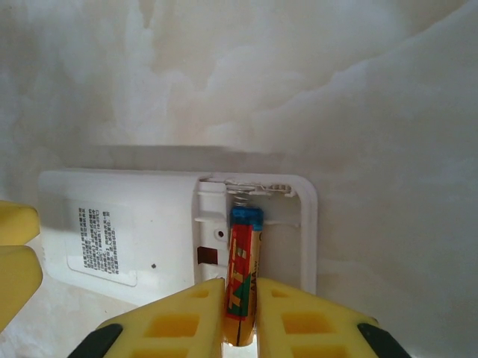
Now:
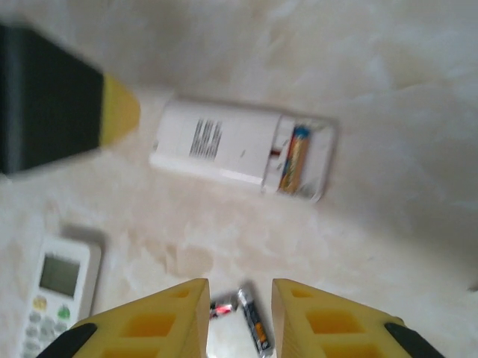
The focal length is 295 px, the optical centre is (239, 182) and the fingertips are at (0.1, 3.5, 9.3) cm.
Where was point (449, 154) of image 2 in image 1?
out of view
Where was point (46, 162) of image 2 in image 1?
out of view
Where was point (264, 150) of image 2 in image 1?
[182, 253]
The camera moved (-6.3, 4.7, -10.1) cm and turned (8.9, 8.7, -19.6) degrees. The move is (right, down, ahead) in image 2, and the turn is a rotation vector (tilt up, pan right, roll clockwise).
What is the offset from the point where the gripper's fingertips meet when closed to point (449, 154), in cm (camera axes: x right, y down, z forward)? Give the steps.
Same point in image 1: out of view, so can't triangulate
Depth ≈ 17.2 cm
Right of the camera ≈ 12.5 cm
Down from the camera ≈ -1.6 cm
Offset = (right, down, depth) - fingertips = (12.5, -1.6, 17.2) - (0.1, 3.5, 9.3) = (12.4, -5.1, 7.9) cm
Between the fingers? no
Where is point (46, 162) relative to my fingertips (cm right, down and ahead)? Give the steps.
Same point in image 1: out of view, so can't triangulate
Depth ≈ 12.0 cm
Right of the camera = (x - centre x) · depth / focal length = (46 - 239) · 12.0 / 295 = -7.9 cm
Down from the camera = (y - centre y) · depth / focal length = (162 - 182) · 12.0 / 295 = -0.8 cm
Offset = (right, down, depth) - fingertips = (-7.9, -0.8, 12.0) - (0.1, 3.5, 9.3) = (-8.0, -4.3, 2.7) cm
Between the fingers? no
